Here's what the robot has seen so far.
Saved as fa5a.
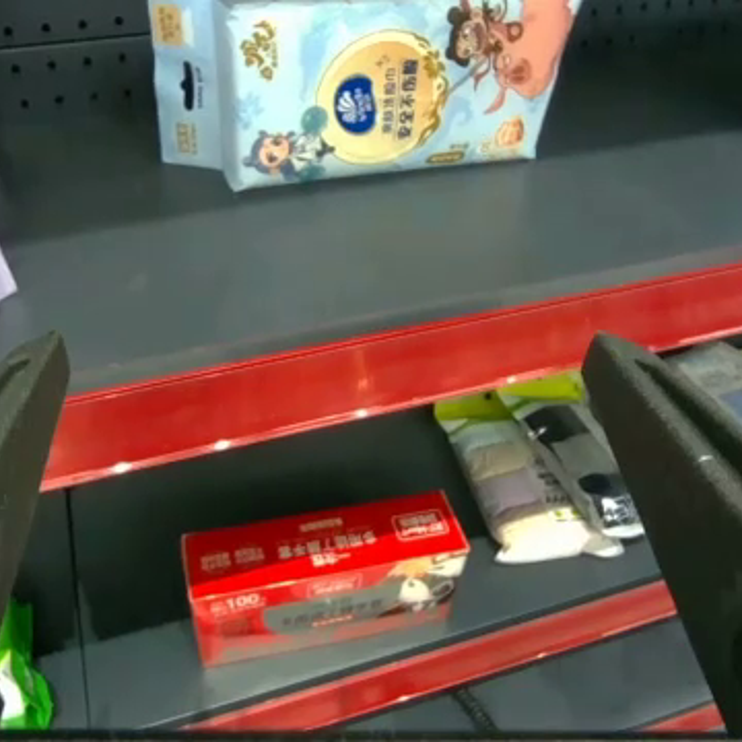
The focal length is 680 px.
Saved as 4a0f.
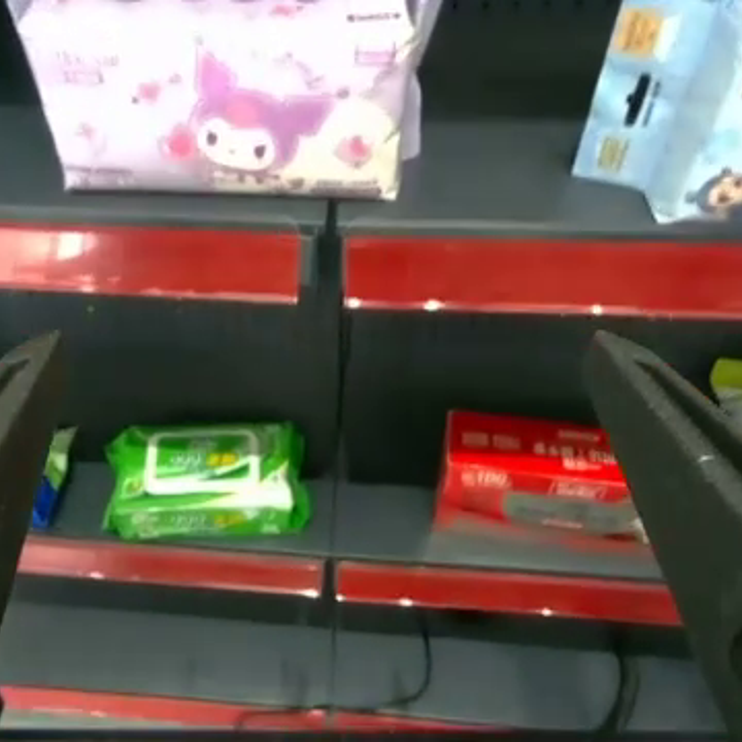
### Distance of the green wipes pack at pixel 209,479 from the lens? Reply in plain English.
The green wipes pack at pixel 209,479 is at a depth of 27.9 in.

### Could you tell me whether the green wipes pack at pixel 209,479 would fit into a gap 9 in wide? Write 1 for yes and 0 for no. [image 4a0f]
1

